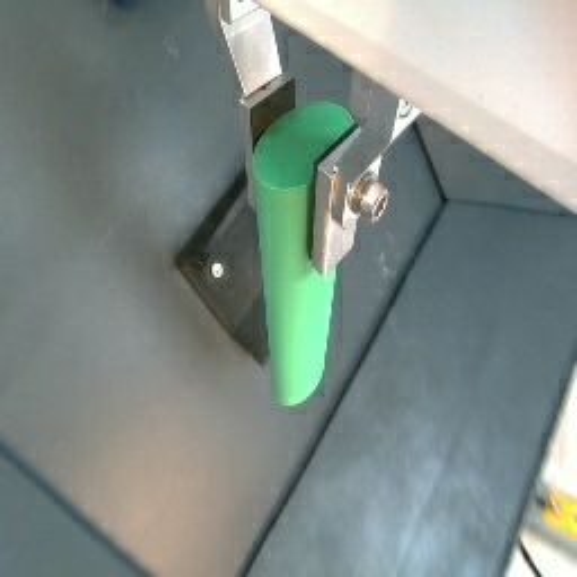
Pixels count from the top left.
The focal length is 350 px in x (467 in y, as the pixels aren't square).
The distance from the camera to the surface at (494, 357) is 42.6 cm.
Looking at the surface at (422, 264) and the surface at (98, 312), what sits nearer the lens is the surface at (98, 312).
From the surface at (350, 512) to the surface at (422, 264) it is 25.5 cm.
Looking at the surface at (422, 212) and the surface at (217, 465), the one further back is the surface at (422, 212).
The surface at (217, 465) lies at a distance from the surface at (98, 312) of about 15.9 cm.
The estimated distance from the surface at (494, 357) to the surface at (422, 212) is 17.0 cm.
